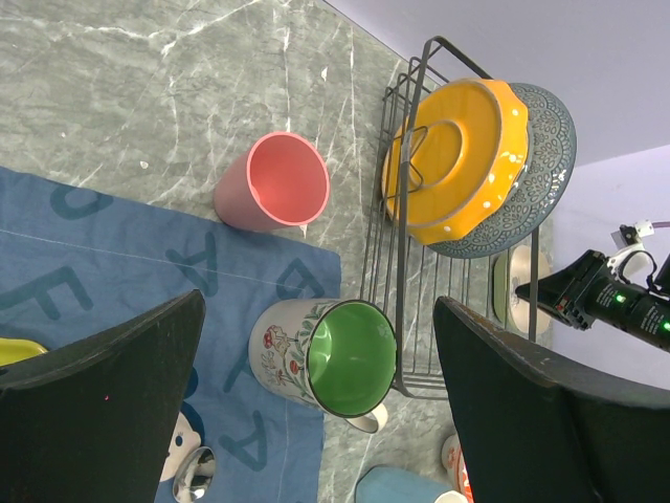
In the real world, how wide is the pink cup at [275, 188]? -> 7.3 cm, roughly.
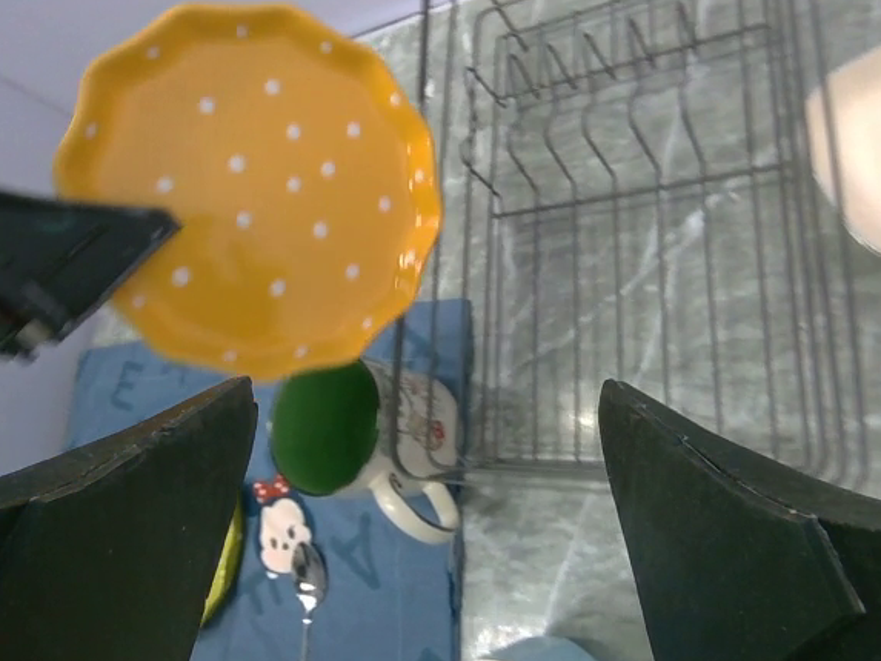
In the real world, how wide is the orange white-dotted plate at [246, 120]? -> 16.5 cm, roughly.
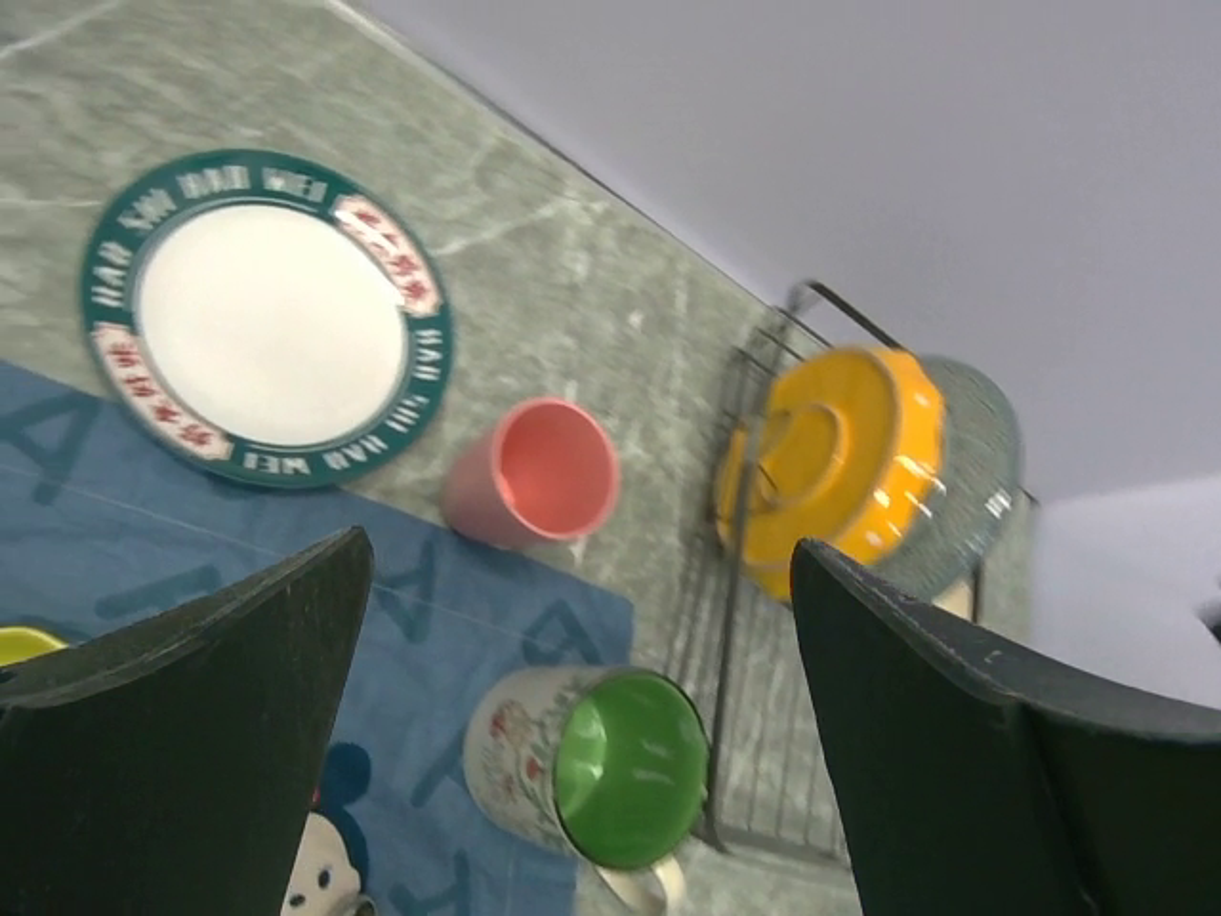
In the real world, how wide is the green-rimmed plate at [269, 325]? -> 19.7 cm, roughly.
